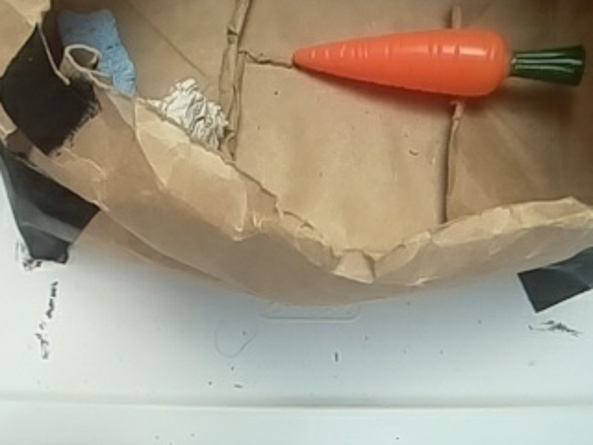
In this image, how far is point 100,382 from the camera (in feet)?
0.868

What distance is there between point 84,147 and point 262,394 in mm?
145

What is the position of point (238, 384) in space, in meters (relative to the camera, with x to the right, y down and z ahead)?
(-0.026, 0.072, 0.270)

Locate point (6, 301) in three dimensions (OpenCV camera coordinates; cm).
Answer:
(-13.4, 3.5, 26.8)

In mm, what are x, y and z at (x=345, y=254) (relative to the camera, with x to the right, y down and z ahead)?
(12, 8, 156)

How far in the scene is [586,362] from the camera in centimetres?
28.7

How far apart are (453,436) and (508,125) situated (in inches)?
5.84

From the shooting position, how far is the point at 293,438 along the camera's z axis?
267 mm

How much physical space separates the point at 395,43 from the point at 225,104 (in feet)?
0.263

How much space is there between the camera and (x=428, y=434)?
0.895ft

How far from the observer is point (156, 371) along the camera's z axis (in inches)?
10.55

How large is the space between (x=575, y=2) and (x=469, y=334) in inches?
6.44

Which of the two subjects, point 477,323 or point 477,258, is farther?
point 477,323

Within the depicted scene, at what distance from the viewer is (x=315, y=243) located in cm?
15.5

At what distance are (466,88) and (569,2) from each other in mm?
73

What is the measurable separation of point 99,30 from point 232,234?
15.8 cm

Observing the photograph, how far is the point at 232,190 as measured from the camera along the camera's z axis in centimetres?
16.2

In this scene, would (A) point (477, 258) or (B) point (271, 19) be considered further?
(B) point (271, 19)

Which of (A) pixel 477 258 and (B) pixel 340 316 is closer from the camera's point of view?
(A) pixel 477 258

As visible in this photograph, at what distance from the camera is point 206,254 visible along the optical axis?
0.177 meters

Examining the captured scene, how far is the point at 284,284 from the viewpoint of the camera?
0.176 m
